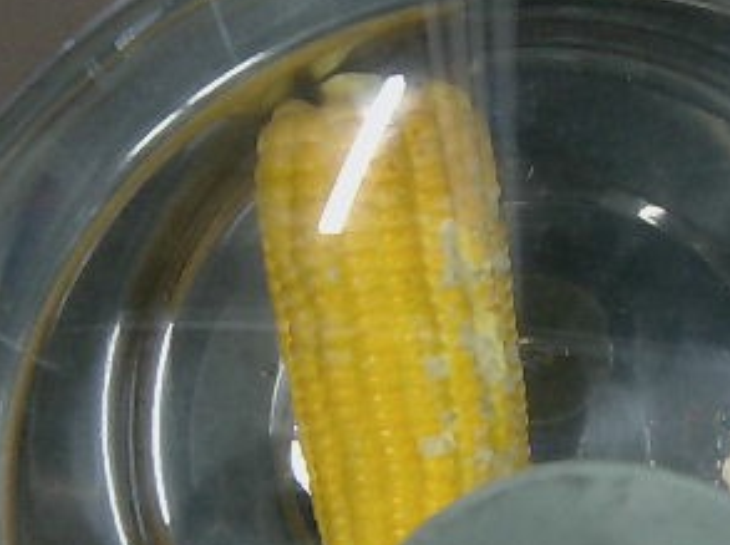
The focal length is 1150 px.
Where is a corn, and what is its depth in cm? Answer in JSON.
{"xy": [382, 232], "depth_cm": 22.3}
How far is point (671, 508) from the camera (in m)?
0.160
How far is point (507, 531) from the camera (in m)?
0.161
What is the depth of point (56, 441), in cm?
22.1
